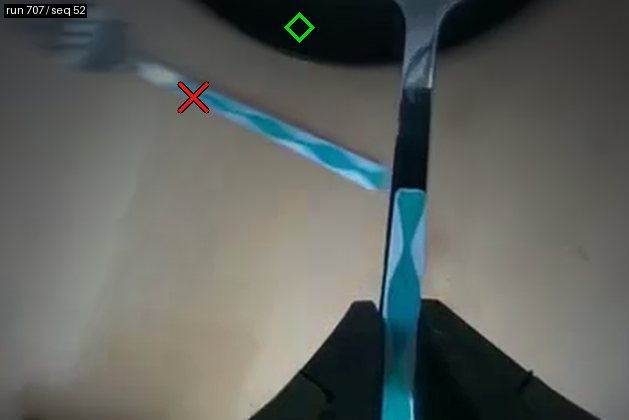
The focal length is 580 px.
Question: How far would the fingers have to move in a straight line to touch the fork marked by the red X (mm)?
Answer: 223 mm

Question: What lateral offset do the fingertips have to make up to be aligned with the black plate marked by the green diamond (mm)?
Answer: Left by 32 mm

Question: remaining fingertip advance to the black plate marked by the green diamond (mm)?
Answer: 209 mm

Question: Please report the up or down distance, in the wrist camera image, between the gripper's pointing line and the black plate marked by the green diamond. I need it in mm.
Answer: Up by 52 mm

